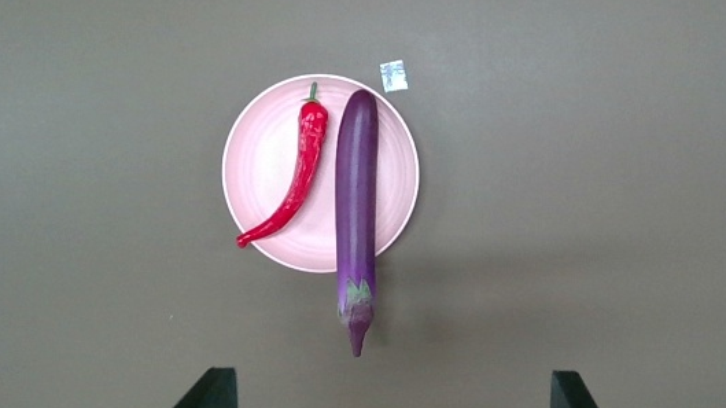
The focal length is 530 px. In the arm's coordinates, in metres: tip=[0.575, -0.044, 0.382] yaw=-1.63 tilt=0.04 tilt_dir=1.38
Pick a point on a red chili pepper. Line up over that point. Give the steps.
Red chili pepper: at (313, 116)
Where the gripper would land: (435, 209)
Offset right in the image ≈ -0.117 m
Offset up in the image ≈ 0.097 m
Image right, in the arm's axes = (cos(yaw), sin(yaw)) = (cos(-1.63), sin(-1.63)) = (-0.059, -0.998)
Image up, in the arm's axes = (-sin(yaw), cos(yaw)) = (0.998, -0.059)
Move = offset right × image right + offset up × image up = -0.117 × (-0.059, -0.998) + 0.097 × (0.998, -0.059) = (0.104, 0.111) m
Goal = tip + move = (0.575, -0.044) + (0.104, 0.111) = (0.679, 0.067) m
Length of the move = √(0.104² + 0.111²) = 0.152 m
Lined up already (within 0.02 m)? 0.152 ≥ 0.02, so no
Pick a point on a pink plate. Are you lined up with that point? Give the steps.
Pink plate: at (262, 140)
Where the gripper would land: (435, 209)
Offset right in the image ≈ -0.177 m
Offset up in the image ≈ 0.074 m
Image right, in the arm's axes = (cos(yaw), sin(yaw)) = (cos(-1.63), sin(-1.63)) = (-0.059, -0.998)
Image up, in the arm's axes = (-sin(yaw), cos(yaw)) = (0.998, -0.059)
Move = offset right × image right + offset up × image up = -0.177 × (-0.059, -0.998) + 0.074 × (0.998, -0.059) = (0.084, 0.172) m
Goal = tip + move = (0.575, -0.044) + (0.084, 0.172) = (0.659, 0.128) m
Length of the move = √(0.084² + 0.172²) = 0.191 m
Lined up (within 0.02 m)? 0.191 ≥ 0.02, so no
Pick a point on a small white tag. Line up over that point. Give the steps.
Small white tag: at (393, 72)
Where the gripper would land: (435, 209)
Offset right in the image ≈ -0.040 m
Offset up in the image ≈ 0.142 m
Image right, in the arm's axes = (cos(yaw), sin(yaw)) = (cos(-1.63), sin(-1.63)) = (-0.059, -0.998)
Image up, in the arm's axes = (-sin(yaw), cos(yaw)) = (0.998, -0.059)
Move = offset right × image right + offset up × image up = -0.040 × (-0.059, -0.998) + 0.142 × (0.998, -0.059) = (0.144, 0.032) m
Goal = tip + move = (0.575, -0.044) + (0.144, 0.032) = (0.719, -0.012) m
Length of the move = √(0.144² + 0.032²) = 0.148 m
Lined up already (within 0.02 m)? 0.148 ≥ 0.02, so no
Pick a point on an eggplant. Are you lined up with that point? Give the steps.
Eggplant: at (360, 122)
Where the gripper would land: (435, 209)
Offset right in the image ≈ -0.069 m
Offset up in the image ≈ 0.089 m
Image right, in the arm's axes = (cos(yaw), sin(yaw)) = (cos(-1.63), sin(-1.63)) = (-0.059, -0.998)
Image up, in the arm's axes = (-sin(yaw), cos(yaw)) = (0.998, -0.059)
Move = offset right × image right + offset up × image up = -0.069 × (-0.059, -0.998) + 0.089 × (0.998, -0.059) = (0.093, 0.064) m
Goal = tip + move = (0.575, -0.044) + (0.093, 0.064) = (0.668, 0.020) m
Length of the move = √(0.093² + 0.064²) = 0.113 m
Lined up (within 0.02 m)? 0.113 ≥ 0.02, so no
